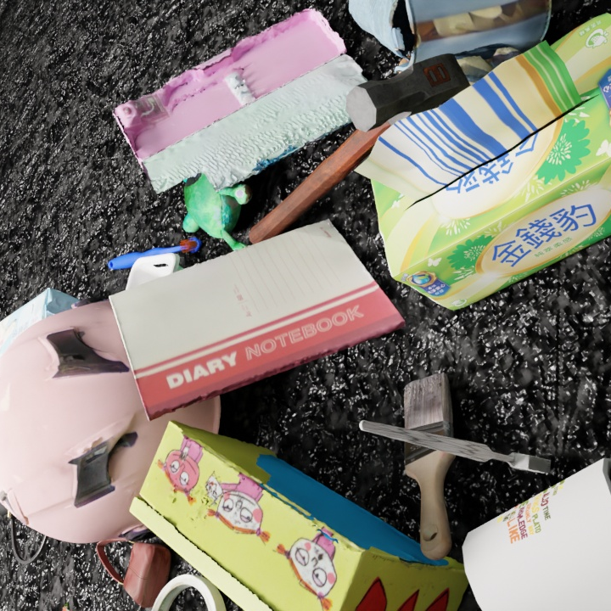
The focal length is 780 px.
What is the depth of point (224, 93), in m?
0.728
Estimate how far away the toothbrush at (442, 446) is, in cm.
42.2
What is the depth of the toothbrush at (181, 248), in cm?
90.3
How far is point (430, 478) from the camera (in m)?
0.504
